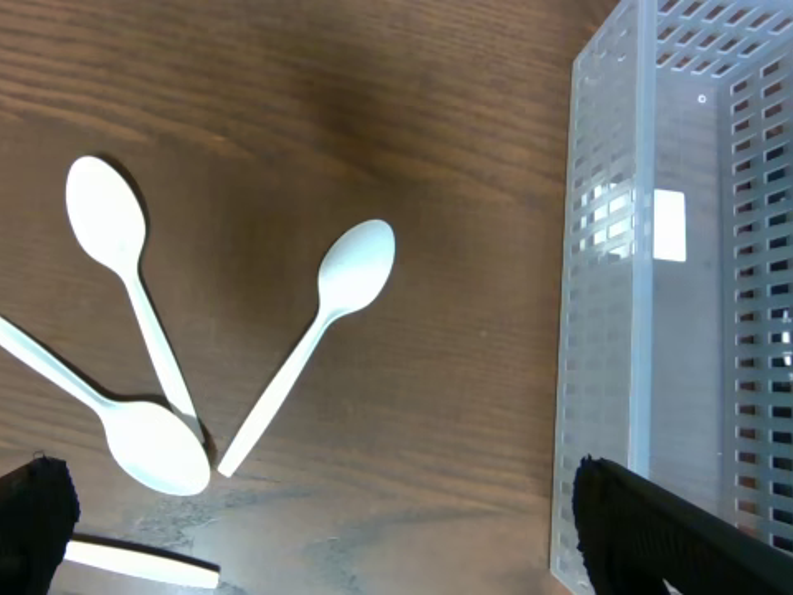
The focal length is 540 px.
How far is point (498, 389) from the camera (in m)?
0.312
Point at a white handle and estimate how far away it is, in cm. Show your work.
Location: (265, 410)
Endpoints: (223, 474), (324, 317)
Size in the image = √((324 − 223)² + (474 − 317)²) = 187 px
Physical size ≈ 10.2 cm
Distance = focal length × physical size ÷ size in the image = 540 × 10.2 ÷ 187 = 29.5 cm
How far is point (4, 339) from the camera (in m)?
0.290
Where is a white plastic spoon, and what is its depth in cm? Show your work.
Location: (359, 258)
Endpoints: (220, 472), (385, 223)
Size in the image = √((385 − 220)² + (472 − 223)²) = 299 px
Physical size ≈ 16.9 cm
Distance = focal length × physical size ÷ size in the image = 540 × 16.9 ÷ 299 = 30.5 cm
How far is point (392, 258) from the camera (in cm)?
31.5
